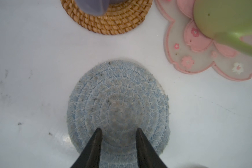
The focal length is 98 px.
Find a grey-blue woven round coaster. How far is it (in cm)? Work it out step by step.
Location: (118, 92)
Endpoints: (66, 113), (169, 113)
Apparent span = 169 − 66 = 103 px
Physical span ≈ 10.8 cm
Depth = focal length × physical span / apparent span = 98 × 10.8 / 103 = 10.3 cm
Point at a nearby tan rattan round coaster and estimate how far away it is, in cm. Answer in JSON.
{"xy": [113, 23], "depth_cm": 10.6}
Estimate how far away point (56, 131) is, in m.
0.100
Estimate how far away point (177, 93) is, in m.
0.112
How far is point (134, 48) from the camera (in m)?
0.111
